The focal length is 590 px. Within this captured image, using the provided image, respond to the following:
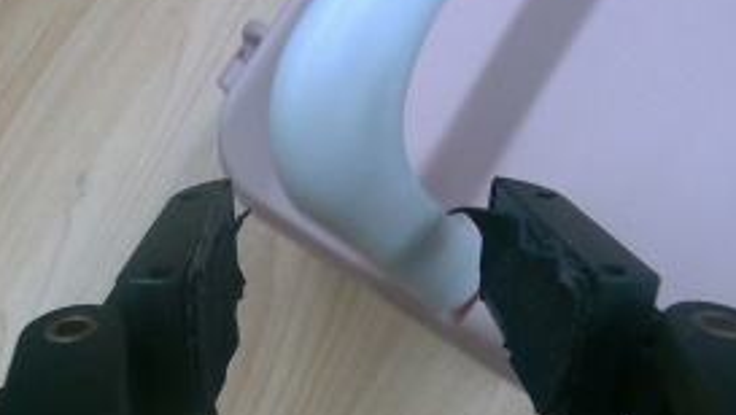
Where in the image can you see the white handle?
[346,90]

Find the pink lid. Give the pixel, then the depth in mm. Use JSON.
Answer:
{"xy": [694, 119], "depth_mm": 192}

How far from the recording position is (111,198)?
0.296m

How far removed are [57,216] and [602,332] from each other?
11.39 inches

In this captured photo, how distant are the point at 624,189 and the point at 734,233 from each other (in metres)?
0.034

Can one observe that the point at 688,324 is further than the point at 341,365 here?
No

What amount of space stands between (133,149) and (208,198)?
220 millimetres

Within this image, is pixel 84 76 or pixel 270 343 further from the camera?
pixel 84 76

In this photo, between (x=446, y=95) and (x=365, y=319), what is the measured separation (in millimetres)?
134

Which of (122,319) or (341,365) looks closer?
(122,319)

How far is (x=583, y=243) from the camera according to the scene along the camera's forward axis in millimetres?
89

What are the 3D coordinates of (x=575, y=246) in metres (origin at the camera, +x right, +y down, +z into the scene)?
(0.030, 0.006, 0.087)

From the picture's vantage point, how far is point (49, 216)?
29.5cm

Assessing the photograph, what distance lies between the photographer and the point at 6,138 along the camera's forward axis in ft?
0.990

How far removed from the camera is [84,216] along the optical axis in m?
0.295

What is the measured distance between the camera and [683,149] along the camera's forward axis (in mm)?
191

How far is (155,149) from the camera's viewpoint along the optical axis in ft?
0.986

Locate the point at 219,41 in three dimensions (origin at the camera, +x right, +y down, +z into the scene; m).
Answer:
(-0.079, -0.088, 0.310)

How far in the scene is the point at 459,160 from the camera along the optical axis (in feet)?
0.618
